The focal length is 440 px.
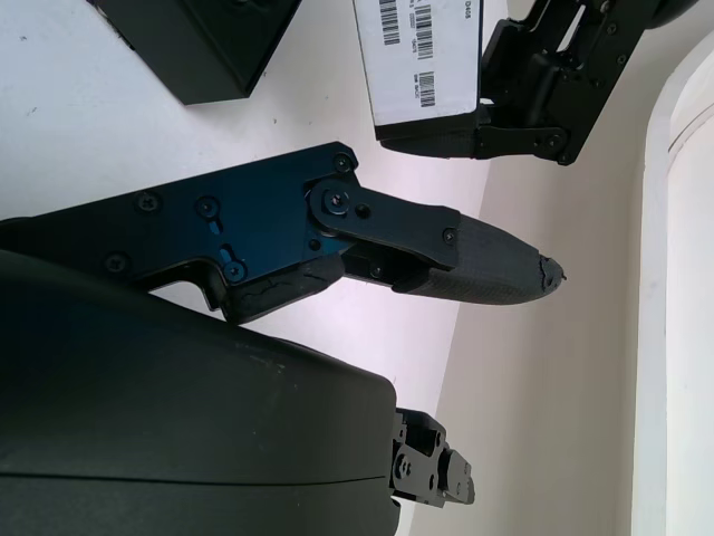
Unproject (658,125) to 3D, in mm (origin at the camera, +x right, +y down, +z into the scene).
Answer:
(473, -232, 702)

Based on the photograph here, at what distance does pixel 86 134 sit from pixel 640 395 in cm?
63.0

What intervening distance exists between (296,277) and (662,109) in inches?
33.14

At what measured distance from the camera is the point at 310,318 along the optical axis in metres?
0.334

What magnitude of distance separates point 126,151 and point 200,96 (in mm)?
40

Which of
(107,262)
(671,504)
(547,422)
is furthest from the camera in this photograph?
(547,422)

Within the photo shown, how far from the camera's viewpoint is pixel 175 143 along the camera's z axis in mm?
210

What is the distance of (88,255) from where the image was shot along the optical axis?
6.9cm

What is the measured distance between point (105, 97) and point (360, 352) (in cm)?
30.2

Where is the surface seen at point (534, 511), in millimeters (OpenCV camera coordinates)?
(249, 359, 643)

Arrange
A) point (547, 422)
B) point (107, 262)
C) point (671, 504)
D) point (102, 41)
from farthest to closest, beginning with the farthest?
1. point (547, 422)
2. point (671, 504)
3. point (102, 41)
4. point (107, 262)

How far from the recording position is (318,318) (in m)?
0.345

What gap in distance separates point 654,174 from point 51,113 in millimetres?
761

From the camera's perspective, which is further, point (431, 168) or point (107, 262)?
point (431, 168)

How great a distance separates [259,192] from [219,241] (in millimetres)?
12

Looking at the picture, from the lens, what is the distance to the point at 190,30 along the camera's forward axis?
161 millimetres

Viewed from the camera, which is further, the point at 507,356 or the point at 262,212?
the point at 507,356

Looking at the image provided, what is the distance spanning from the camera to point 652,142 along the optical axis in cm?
69.3

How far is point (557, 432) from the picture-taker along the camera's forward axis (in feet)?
2.241

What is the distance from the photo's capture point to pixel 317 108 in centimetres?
31.4

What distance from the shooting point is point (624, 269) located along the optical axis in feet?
2.446

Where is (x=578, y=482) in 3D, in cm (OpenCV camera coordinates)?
(31.3, 31.5, 64.1)

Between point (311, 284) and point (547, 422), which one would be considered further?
point (547, 422)
